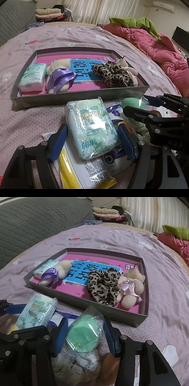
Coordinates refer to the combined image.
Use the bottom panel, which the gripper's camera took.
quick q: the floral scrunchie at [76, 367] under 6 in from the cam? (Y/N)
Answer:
Y
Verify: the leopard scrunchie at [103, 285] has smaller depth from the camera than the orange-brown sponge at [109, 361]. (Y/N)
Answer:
N
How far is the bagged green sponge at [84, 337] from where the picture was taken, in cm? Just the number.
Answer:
9.5
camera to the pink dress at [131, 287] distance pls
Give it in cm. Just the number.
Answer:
15.5
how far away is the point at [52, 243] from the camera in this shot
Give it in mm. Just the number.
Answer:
458
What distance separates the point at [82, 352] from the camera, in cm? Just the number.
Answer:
9.2
